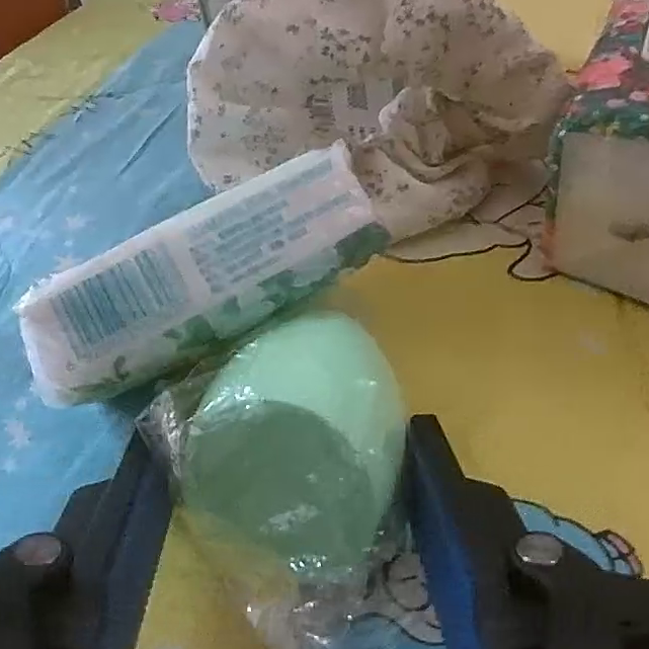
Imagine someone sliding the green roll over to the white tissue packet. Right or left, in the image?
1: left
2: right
1

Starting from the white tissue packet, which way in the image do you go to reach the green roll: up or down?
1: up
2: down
2

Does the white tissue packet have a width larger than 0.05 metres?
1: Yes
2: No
2

